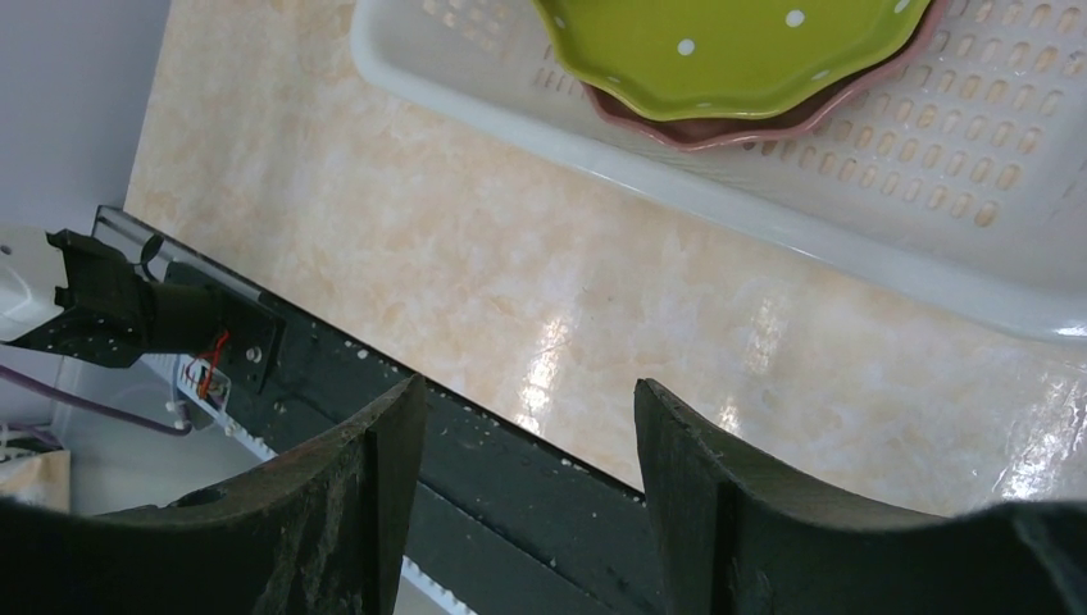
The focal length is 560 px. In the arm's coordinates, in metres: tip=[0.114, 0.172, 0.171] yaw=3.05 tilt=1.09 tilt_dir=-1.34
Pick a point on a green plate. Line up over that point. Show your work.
Green plate: pixel (692, 58)
Going straight down, the gripper lands at: (698, 386)
Gap right in the image ≈ 0.014 m
Gap up in the image ≈ 0.159 m
Image right, in the arm's axes = (cos(yaw), sin(yaw)) = (cos(3.05), sin(3.05)) = (-0.996, 0.091)
Image up, in the arm's axes = (-sin(yaw), cos(yaw)) = (-0.091, -0.996)
Move = gap right * image right + gap up * image up = 0.014 * (-0.996, 0.091) + 0.159 * (-0.091, -0.996) = (-0.028, -0.157) m
Goal = tip + move = (0.114, 0.172) + (-0.028, -0.157) = (0.086, 0.015) m
Distance to move = sqrt((-0.028)^2 + (-0.157)^2) = 0.159 m
Lined up before the move (within 0.02 m)? 0.159 >= 0.02, so no
